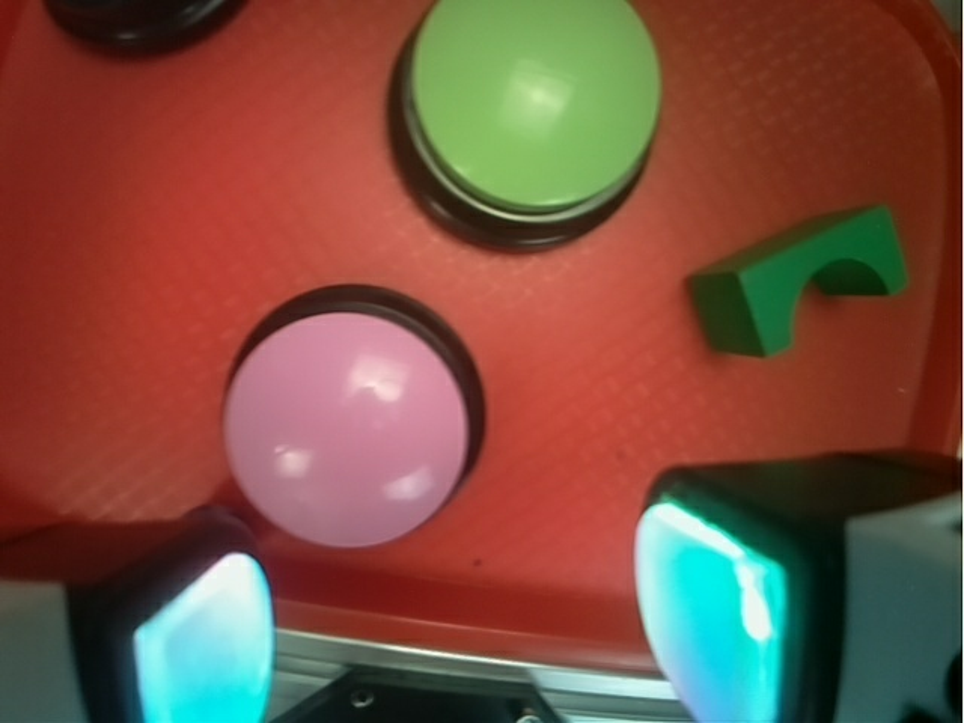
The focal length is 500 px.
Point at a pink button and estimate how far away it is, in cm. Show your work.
Location: (347, 417)
Edges: (225, 429), (469, 429)
Span in pixels = 469 - 225 = 244 px
True span: about 7.1 cm
Depth = focal length * true span / span in pixels = 500 * 7.1 / 244 = 14.5 cm
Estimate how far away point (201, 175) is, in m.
0.166
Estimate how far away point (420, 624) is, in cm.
17.7
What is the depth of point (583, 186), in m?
0.140
